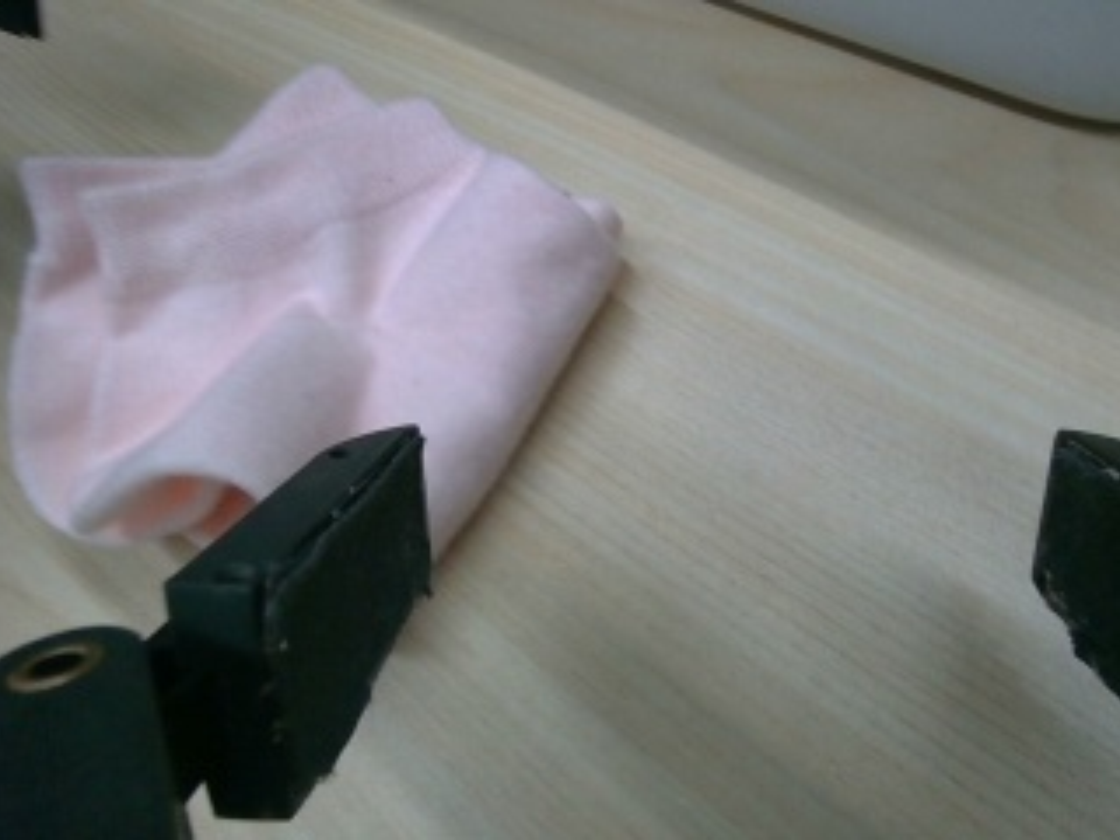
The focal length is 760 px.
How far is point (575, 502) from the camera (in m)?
0.133
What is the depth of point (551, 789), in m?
0.112
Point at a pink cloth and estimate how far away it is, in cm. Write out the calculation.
Position in the image: (306, 288)
Opposite edges: (21, 298), (588, 316)
Apparent size = √((588 − 21)² + (316 − 298)²) = 567 px
True size ≈ 10.7 cm
Depth = focal length × true size / apparent size = 760 × 10.7 / 567 = 14.3 cm
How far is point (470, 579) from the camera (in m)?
0.129
